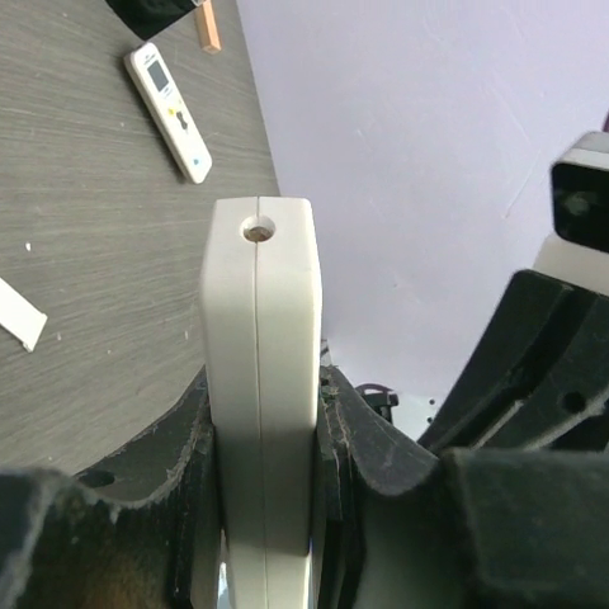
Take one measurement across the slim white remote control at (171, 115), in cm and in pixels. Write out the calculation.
True size ≈ 13.0 cm
Edges: (137, 49), (204, 177)
Size in pixels = √((204 - 137)² + (177 - 49)²) = 144 px
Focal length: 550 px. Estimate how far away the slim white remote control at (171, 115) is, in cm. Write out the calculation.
Depth = focal length · true size / size in pixels = 550 · 13.0 / 144 = 49.7 cm
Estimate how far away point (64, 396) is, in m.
0.359
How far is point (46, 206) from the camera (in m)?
0.376
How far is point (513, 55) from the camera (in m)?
0.733
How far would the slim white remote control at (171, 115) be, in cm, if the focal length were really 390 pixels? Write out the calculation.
Depth = focal length · true size / size in pixels = 390 · 13.0 / 144 = 35.2 cm
